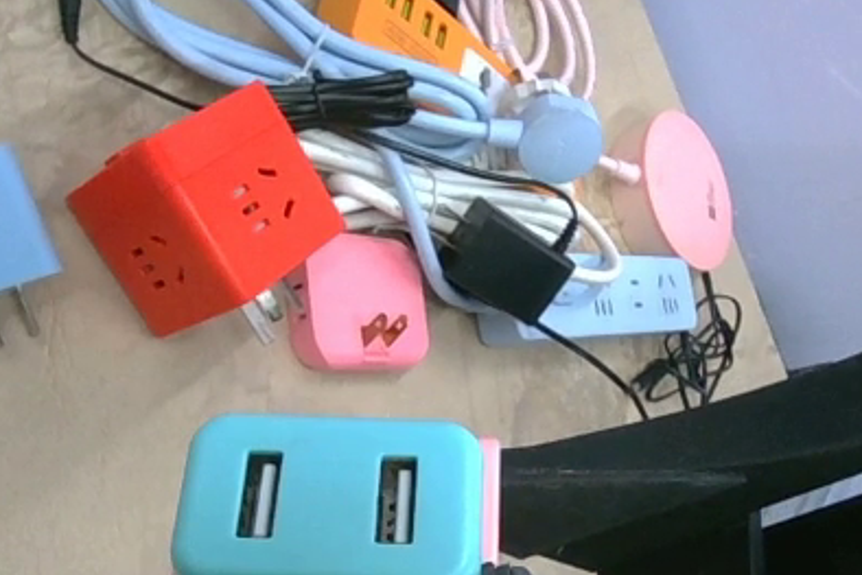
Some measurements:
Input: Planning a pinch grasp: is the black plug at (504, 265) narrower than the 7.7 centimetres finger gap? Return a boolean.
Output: True
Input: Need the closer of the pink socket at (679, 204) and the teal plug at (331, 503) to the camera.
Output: teal plug
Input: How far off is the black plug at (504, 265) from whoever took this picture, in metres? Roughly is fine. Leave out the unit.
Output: 0.41
